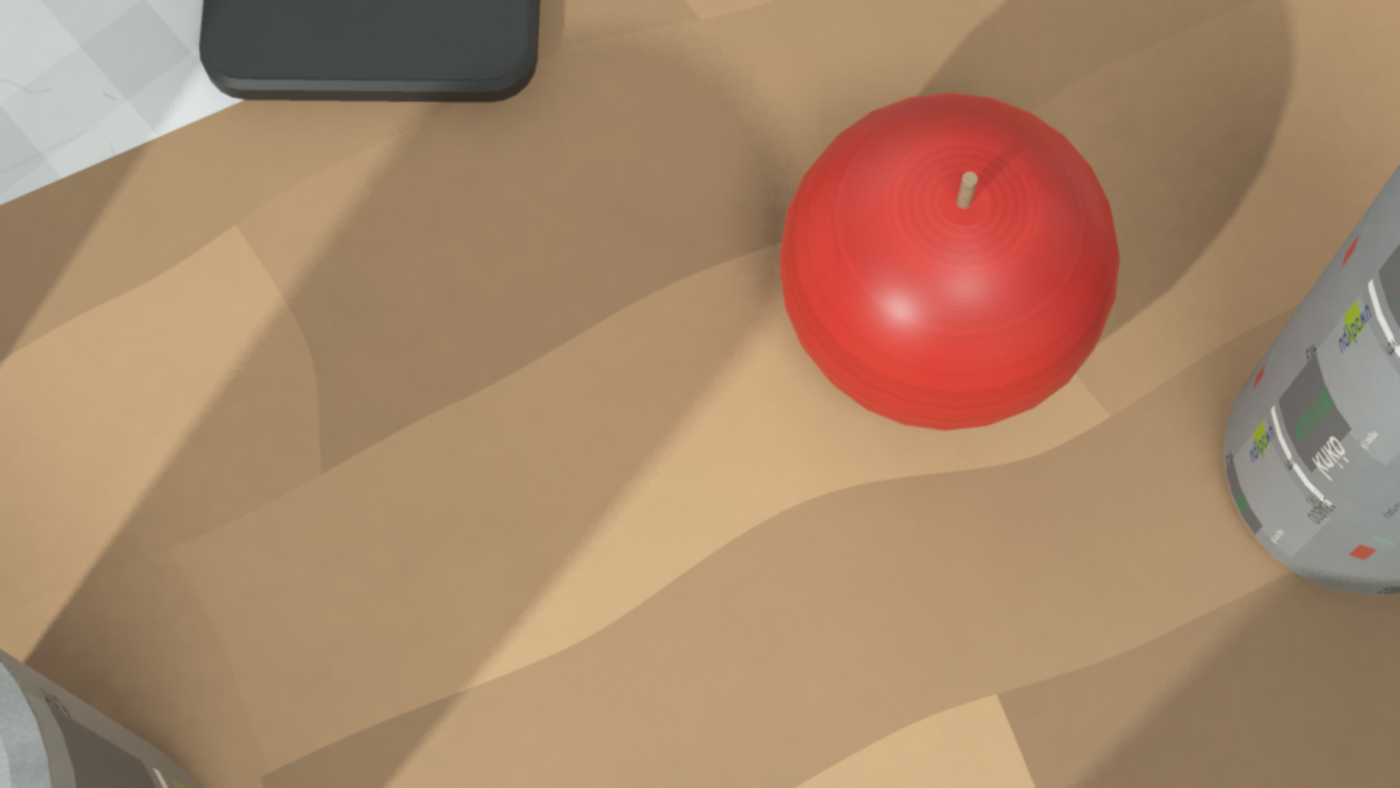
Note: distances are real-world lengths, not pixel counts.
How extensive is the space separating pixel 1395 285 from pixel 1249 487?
9.8cm

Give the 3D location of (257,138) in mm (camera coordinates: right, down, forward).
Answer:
(-90, -52, 453)

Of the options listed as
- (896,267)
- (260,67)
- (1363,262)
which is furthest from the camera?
(260,67)

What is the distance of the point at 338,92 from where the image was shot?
450 mm

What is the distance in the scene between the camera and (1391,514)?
37.0 cm

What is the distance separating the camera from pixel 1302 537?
40.2 cm

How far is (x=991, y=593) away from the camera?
0.422m

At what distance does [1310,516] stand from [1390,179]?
0.267 feet

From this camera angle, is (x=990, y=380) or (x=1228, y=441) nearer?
(x=990, y=380)

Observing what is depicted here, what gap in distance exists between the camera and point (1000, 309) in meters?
0.384

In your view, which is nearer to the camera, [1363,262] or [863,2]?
[1363,262]

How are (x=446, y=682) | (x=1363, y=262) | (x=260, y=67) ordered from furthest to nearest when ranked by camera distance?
(x=260, y=67) > (x=446, y=682) > (x=1363, y=262)

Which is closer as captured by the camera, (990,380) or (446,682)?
(990,380)

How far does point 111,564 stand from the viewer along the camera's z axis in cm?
42.6

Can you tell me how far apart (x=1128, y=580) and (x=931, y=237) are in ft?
0.278

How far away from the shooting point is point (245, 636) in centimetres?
42.2

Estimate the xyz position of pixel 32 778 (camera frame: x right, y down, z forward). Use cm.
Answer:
(-8.9, 5.1, 29.4)

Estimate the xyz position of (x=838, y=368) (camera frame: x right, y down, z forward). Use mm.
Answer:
(25, -5, 401)

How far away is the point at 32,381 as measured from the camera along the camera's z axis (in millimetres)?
438

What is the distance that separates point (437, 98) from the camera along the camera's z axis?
45.2 centimetres

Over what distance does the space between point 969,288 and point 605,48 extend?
4.48 inches

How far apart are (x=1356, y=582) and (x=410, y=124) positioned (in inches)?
8.13
